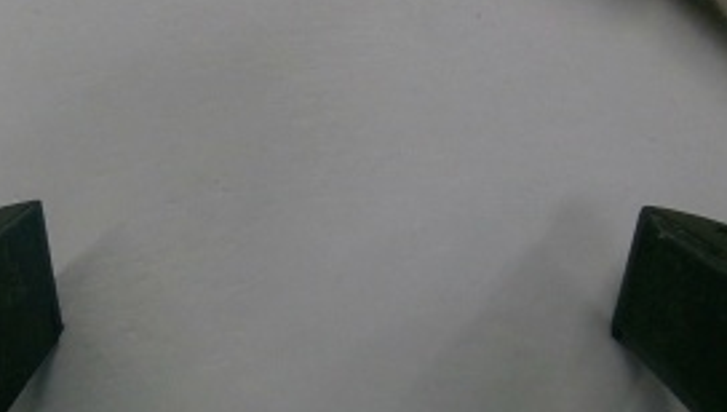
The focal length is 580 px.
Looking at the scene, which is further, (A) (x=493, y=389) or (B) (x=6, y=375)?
(A) (x=493, y=389)

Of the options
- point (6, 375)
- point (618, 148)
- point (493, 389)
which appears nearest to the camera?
point (6, 375)

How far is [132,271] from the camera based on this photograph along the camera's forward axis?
3.75 inches

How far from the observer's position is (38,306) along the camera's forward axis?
75 mm

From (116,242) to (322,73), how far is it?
0.053m

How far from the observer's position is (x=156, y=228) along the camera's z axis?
100 mm

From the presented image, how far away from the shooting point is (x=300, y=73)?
119mm

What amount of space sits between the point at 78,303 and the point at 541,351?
0.078 m

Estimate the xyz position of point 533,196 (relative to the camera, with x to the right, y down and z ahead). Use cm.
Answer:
(3.1, -0.2, 11.3)

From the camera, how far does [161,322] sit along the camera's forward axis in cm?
9.2

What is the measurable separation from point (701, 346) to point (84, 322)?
0.089 m

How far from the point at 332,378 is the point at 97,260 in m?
0.045

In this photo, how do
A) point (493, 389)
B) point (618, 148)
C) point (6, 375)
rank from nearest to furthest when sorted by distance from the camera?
1. point (6, 375)
2. point (493, 389)
3. point (618, 148)

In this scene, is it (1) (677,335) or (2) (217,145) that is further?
(2) (217,145)

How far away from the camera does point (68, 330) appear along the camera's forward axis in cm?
8.9

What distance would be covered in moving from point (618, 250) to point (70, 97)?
0.353 feet

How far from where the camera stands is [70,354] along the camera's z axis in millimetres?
88

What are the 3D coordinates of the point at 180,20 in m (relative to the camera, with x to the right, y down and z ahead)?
(-0.039, -0.039, 0.121)

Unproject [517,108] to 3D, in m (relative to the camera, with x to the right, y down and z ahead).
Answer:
(0.030, -0.019, 0.122)

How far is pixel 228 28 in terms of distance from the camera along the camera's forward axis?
12.2 cm

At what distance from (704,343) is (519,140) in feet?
0.175

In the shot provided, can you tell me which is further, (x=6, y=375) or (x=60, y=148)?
(x=60, y=148)

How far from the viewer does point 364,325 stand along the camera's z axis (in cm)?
9.7
